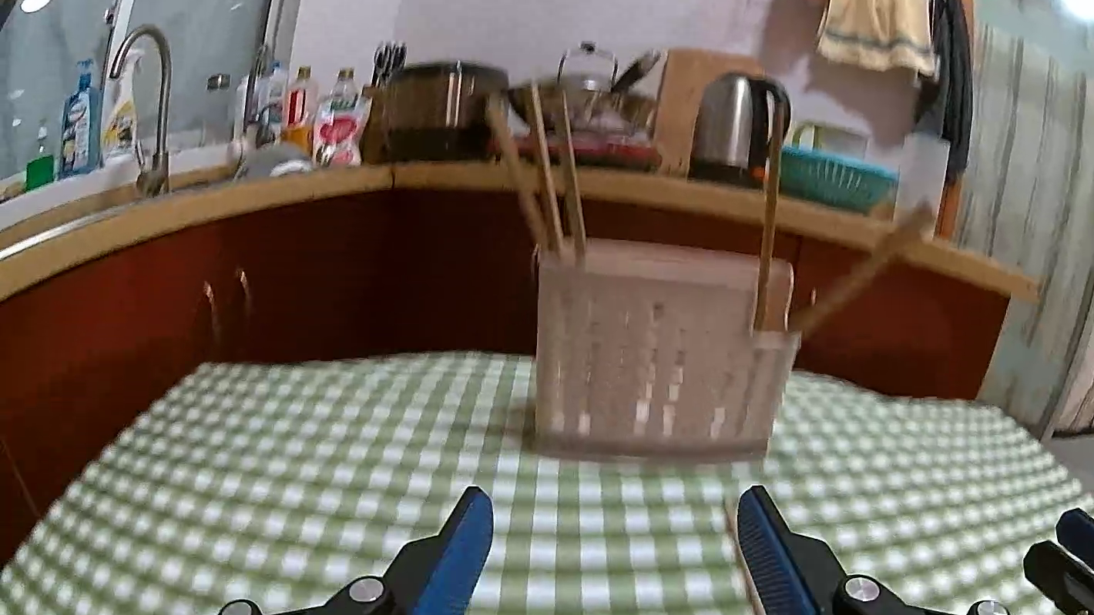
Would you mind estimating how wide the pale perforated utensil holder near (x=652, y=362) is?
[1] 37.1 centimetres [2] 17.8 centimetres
[2] 17.8 centimetres
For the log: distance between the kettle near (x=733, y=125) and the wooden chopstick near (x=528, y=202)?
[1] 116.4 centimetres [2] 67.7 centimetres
[2] 67.7 centimetres
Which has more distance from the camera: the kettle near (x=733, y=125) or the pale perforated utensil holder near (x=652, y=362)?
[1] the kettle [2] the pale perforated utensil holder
[1] the kettle
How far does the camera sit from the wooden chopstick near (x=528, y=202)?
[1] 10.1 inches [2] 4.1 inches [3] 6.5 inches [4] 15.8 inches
[1] 10.1 inches
